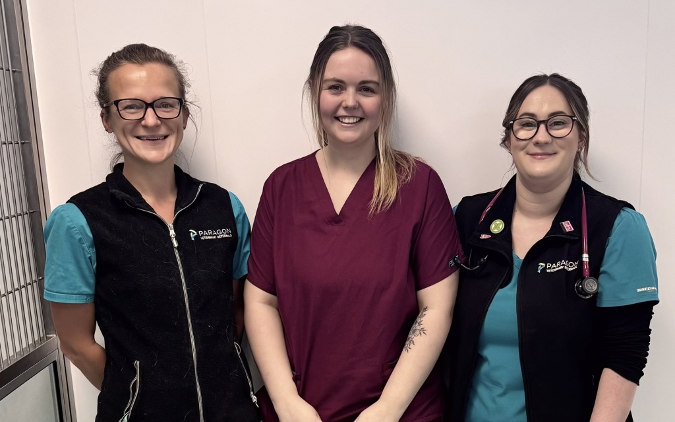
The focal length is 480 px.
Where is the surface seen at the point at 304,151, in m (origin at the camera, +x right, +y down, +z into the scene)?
(-0.11, -0.20, 1.60)

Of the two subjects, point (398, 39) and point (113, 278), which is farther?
point (398, 39)

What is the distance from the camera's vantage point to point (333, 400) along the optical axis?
1.24 m

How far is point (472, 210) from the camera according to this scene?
1373 millimetres

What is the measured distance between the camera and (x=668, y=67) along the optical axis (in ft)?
4.84

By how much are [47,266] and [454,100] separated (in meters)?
1.25

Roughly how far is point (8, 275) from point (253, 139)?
86 centimetres

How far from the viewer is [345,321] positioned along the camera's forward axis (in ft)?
4.05

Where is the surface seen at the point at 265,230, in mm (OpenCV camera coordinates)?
(-202, 53, 1332)

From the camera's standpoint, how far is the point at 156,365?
1.20m

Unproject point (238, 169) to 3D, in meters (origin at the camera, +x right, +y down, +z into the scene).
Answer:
(-0.33, -0.14, 1.61)

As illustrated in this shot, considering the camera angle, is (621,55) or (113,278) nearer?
(113,278)

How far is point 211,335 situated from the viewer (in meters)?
1.25

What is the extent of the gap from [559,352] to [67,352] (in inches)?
50.6

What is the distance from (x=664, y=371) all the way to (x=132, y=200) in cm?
175

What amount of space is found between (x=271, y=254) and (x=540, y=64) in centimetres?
103

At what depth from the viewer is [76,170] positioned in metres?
1.60

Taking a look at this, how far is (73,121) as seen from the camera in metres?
1.58

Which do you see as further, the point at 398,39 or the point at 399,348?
the point at 398,39

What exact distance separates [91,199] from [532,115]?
3.72 ft

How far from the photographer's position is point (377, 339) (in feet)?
4.02
